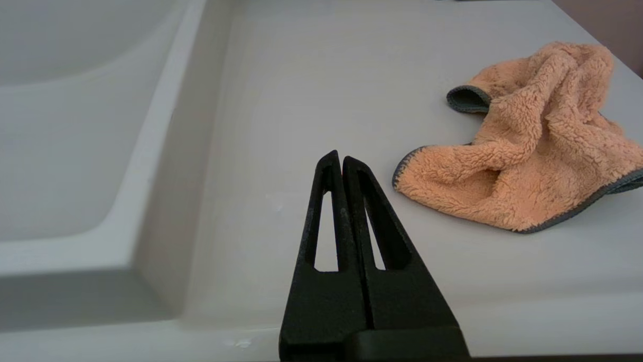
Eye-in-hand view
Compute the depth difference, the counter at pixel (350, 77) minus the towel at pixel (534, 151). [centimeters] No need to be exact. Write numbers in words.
Nine centimetres
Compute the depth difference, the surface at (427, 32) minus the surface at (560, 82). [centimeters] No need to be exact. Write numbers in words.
Twelve centimetres
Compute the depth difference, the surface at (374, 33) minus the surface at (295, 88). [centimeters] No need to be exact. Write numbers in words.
Five centimetres
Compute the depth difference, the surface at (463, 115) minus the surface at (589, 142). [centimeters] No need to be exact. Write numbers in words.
Seven centimetres
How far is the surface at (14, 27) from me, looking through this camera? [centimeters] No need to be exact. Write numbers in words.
Thirty-six centimetres
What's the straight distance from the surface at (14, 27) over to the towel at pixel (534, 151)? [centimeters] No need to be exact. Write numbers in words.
Fifty-one centimetres
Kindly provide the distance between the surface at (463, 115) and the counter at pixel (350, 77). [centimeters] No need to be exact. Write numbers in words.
Ten centimetres
